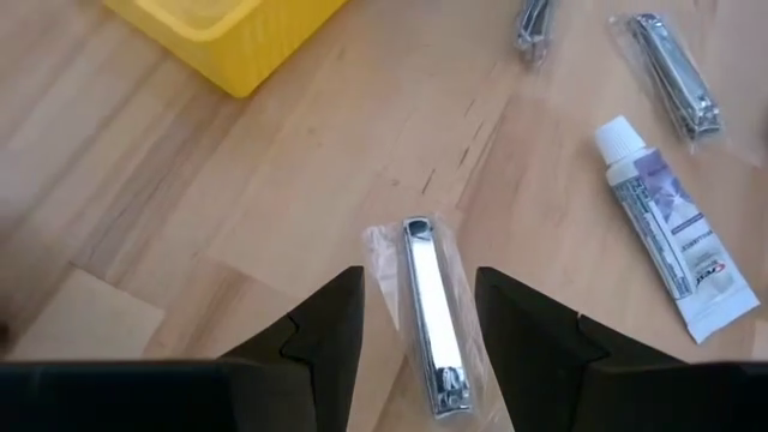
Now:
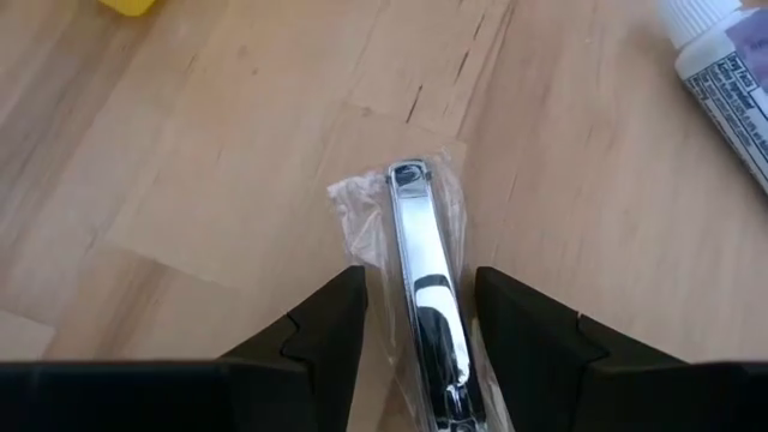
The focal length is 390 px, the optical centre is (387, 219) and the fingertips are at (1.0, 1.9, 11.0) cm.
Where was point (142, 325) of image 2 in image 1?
[228, 314]
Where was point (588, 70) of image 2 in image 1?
[549, 169]
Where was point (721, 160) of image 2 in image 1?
[631, 243]
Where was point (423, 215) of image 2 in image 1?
[428, 259]
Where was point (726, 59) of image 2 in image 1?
[633, 179]
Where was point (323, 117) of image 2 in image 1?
[364, 183]
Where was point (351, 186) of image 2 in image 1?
[378, 232]
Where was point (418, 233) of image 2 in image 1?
[424, 267]
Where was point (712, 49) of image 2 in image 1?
[625, 171]
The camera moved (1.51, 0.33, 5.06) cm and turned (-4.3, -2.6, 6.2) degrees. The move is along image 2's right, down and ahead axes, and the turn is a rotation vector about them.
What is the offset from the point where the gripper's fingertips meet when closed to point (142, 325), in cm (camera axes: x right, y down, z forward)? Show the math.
Same point in image 1: (228, 314)
Lens distortion: small
Corrected for the turn = (228, 314) rotated by (4.3, 2.6, -6.2) degrees = (260, 297)
Shift in x = 260 - 142 = 118 px
Pixels from centre = 260 - 387 = -127 px
Depth = (focal length · move right - pixels from centre · move ahead) / shift = (390 · 1.51 - (-127) · 5.06) / 118 = (588.9 - (-642.62)) / 118 = 1231.52 / 118 = 10.4 cm
Right of the camera = (x - centre x) · depth / focal length = (142 - 387) · 10.4 / 390 = -6.5 cm
Down from the camera = (y - centre y) · depth / focal length = (325 - 219) · 10.4 / 390 = 2.8 cm
Offset = (right, down, depth) - fingertips = (-6.5, 2.8, 10.4) - (1.0, 1.9, 11.0) = (-7.5, 0.9, -0.6) cm
Between the fingers? no
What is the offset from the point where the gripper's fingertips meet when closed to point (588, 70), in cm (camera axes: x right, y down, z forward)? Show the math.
Same point in image 1: (549, 169)
Lens distortion: small
Corrected for the turn = (549, 169) rotated by (4.3, 2.6, -6.2) degrees = (564, 119)
Shift in y = 119 - 70 = 49 px
Pixels from centre = 119 - 219 = -100 px
Depth = (focal length · move down - pixels from centre · move ahead) / shift = (390 · 0.33 - (-100) · 5.06) / 49 = (128.7 - (-506)) / 49 = 634.7 / 49 = 13.0 cm
Right of the camera = (x - centre x) · depth / focal length = (588 - 387) · 13.0 / 390 = 6.7 cm
Down from the camera = (y - centre y) · depth / focal length = (70 - 219) · 13.0 / 390 = -5.0 cm
Offset = (right, down, depth) - fingertips = (6.7, -5.0, 13.0) - (1.0, 1.9, 11.0) = (5.7, -6.9, 2.0) cm
Between the fingers? no
